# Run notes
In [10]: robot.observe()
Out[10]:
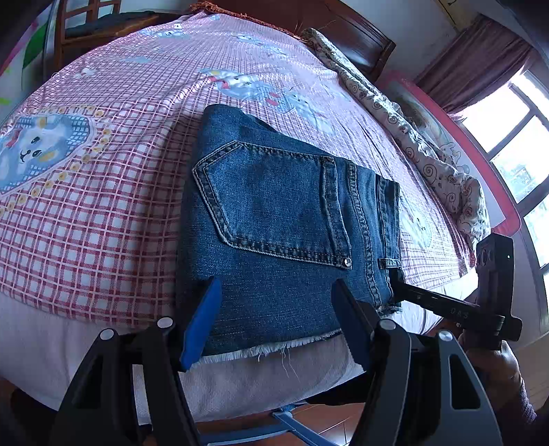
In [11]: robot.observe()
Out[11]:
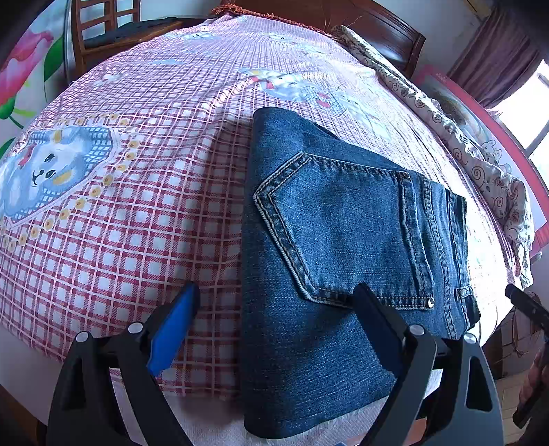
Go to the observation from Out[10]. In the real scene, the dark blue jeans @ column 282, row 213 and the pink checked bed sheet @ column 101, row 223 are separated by 14.2 centimeters, point to point.
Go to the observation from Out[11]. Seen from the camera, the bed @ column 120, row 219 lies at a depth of 11.0 centimeters.
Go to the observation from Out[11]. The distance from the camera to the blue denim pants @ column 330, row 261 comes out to 11.3 centimeters.
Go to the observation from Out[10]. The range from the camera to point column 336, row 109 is 54.3 centimeters.
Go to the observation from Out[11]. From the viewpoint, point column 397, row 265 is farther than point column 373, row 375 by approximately 4.2 centimeters.
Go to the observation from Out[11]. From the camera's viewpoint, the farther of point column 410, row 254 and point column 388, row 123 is point column 388, row 123.
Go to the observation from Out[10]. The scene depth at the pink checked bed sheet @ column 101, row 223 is 11.8 centimeters.
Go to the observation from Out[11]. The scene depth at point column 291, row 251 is 10.7 centimeters.
